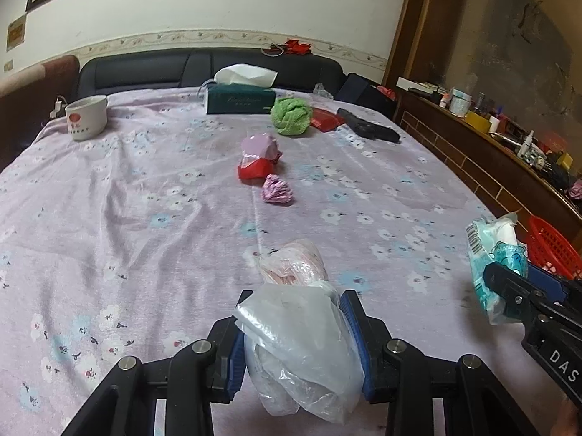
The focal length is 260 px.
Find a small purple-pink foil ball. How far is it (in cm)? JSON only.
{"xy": [277, 190], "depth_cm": 25.7}
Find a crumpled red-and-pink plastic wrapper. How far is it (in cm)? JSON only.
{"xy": [259, 158], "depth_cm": 28.3}
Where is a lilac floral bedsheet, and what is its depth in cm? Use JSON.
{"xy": [113, 212], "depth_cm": 20.5}
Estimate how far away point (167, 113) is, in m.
0.429
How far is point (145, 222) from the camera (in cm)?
20.8
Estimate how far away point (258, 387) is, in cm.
8.5
